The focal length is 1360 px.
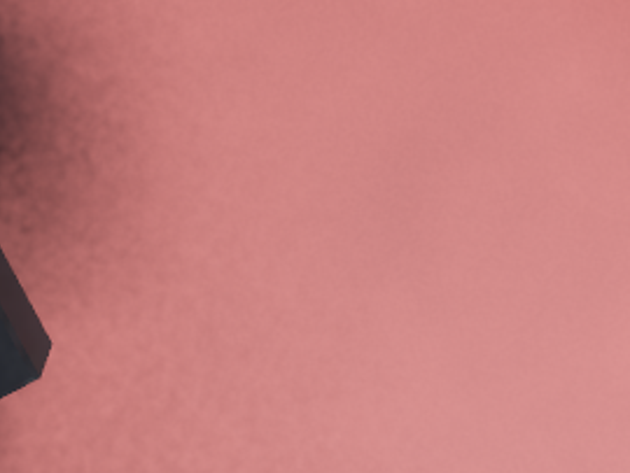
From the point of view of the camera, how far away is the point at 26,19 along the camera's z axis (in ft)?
0.65

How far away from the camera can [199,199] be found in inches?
8.01

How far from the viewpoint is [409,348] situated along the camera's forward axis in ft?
0.69

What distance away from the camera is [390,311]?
20.9 cm

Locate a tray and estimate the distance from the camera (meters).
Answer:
[229,159], 0.203 meters

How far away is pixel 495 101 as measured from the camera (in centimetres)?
20.8

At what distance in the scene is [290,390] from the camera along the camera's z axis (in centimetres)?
20.9

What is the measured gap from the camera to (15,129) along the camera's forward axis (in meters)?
0.20
